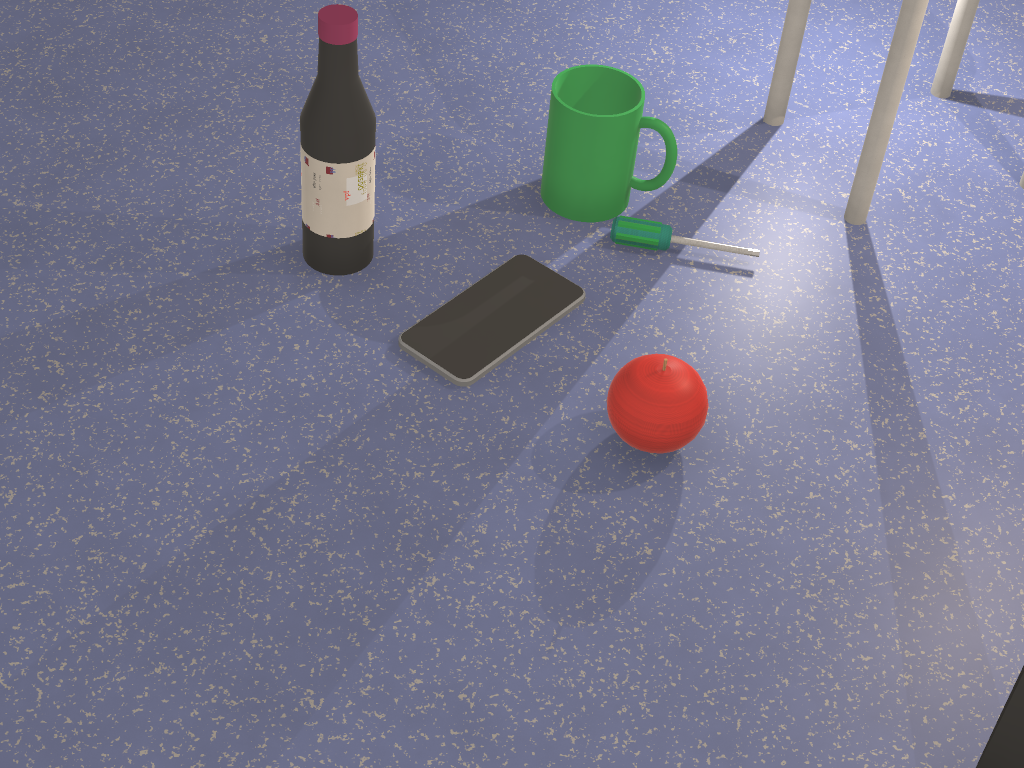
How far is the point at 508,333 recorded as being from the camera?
4.248 feet

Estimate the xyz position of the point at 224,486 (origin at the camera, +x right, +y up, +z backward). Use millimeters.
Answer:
(-209, -75, -1164)

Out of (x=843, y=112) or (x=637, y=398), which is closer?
(x=637, y=398)

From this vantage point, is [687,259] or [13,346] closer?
[13,346]

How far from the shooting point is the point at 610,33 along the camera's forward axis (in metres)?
1.655

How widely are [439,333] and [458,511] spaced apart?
7.25 inches

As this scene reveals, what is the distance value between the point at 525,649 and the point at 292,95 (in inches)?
26.69

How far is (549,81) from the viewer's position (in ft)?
5.188

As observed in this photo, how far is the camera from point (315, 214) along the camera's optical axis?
130.5cm

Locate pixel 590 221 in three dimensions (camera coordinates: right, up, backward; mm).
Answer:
(70, 144, -1422)

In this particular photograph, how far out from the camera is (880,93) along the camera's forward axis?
135.9 centimetres

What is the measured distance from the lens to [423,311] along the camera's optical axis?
4.328 ft

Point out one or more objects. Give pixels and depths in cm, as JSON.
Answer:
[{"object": "phone", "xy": [491, 320], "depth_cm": 130.5}, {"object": "bottle", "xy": [338, 153], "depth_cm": 125.8}]

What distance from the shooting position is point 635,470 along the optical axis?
1206 millimetres

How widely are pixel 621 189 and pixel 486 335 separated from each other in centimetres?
21.4

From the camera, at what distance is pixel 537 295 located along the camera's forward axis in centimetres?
133.2

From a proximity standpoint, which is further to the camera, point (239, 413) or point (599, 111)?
point (599, 111)

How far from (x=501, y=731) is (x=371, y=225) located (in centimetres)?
48.0
